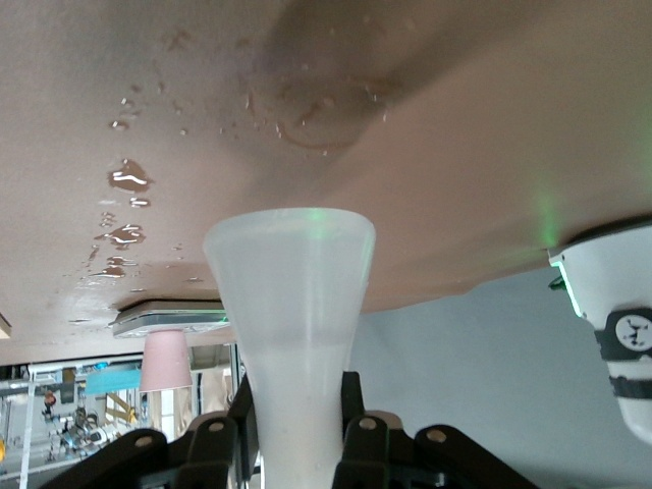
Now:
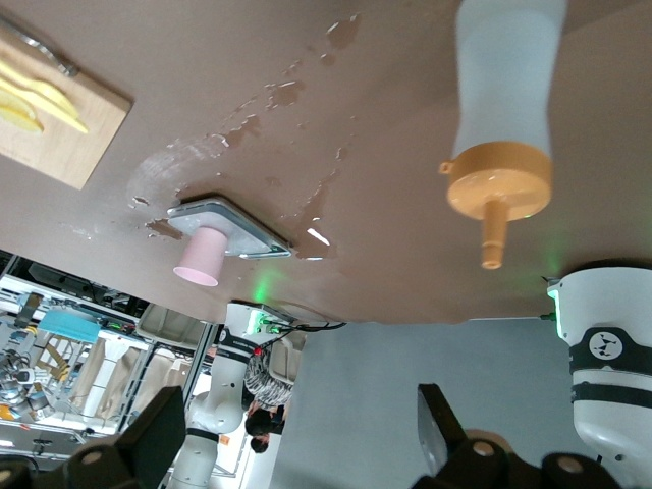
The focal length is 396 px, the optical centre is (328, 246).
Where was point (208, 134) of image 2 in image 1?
[83, 278]
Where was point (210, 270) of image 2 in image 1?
[176, 381]
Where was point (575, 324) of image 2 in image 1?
[592, 305]
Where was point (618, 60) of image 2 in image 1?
[545, 87]
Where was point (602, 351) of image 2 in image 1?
[634, 341]
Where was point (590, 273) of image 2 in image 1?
[594, 244]
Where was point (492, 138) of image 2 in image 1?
hidden
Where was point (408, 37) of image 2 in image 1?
[219, 157]
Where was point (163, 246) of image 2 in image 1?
hidden
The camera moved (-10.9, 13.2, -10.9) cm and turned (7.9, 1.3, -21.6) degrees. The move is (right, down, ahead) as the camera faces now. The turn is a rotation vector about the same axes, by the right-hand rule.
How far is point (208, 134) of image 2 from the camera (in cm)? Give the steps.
In image 1: (83, 278)
Lens distortion: small
With the camera's turn undone = (83, 278) rotated by (-7.9, -1.3, 21.6) degrees = (65, 236)
Shift in x = 65 - 208 = -143 px
Pixels from centre = 65 - 328 = -263 px
Depth = (focal length * move right - pixels from centre * move ahead) / shift = (396 * (-10.9) - (-263) * (-10.9)) / (-143) = (-4316.4 - 2866.7) / (-143) = -7183.1 / (-143) = 50.2 cm
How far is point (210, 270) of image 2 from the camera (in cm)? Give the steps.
In image 1: (176, 381)
Lens distortion: small
With the camera's turn undone = (176, 381) rotated by (-7.9, -1.3, 21.6) degrees = (106, 373)
Shift in x = 106 - 210 = -104 px
Pixels from centre = 106 - 328 = -222 px
Depth = (focal length * move right - pixels from centre * move ahead) / shift = (396 * (-10.9) - (-222) * (-10.9)) / (-104) = (-4316.4 - 2419.8) / (-104) = -6736.2 / (-104) = 64.8 cm
